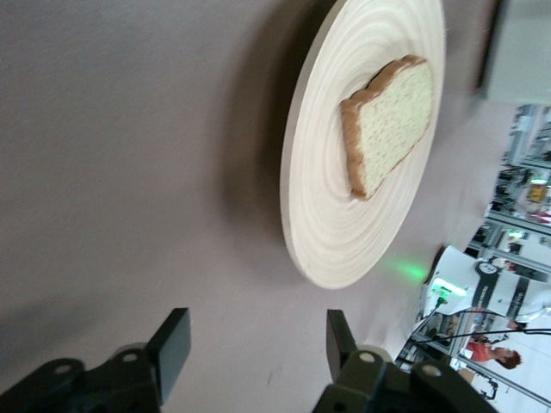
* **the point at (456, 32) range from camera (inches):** 20.0
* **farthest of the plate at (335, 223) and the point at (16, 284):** plate at (335, 223)
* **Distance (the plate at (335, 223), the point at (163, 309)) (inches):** 7.3
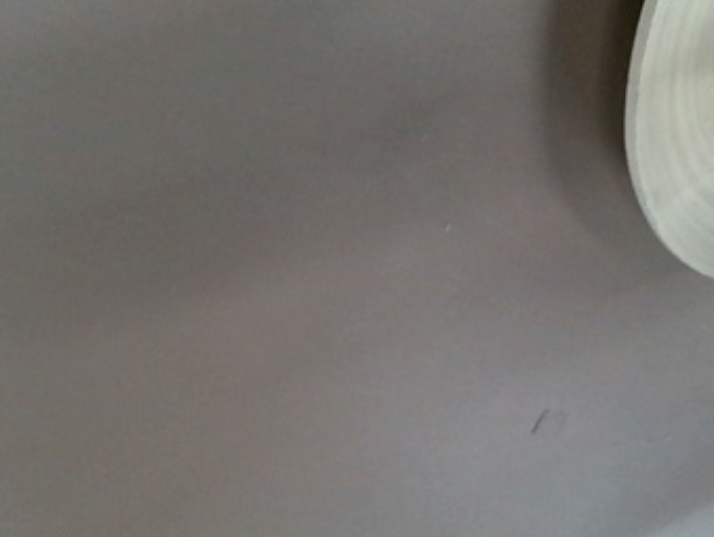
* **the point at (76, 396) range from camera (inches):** 15.0
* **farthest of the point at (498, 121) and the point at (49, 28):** point at (498, 121)
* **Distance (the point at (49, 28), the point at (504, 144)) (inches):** 8.4
